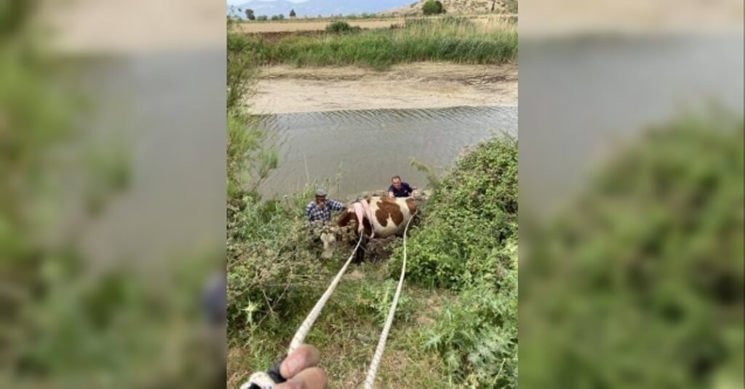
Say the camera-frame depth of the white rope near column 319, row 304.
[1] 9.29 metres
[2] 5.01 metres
2

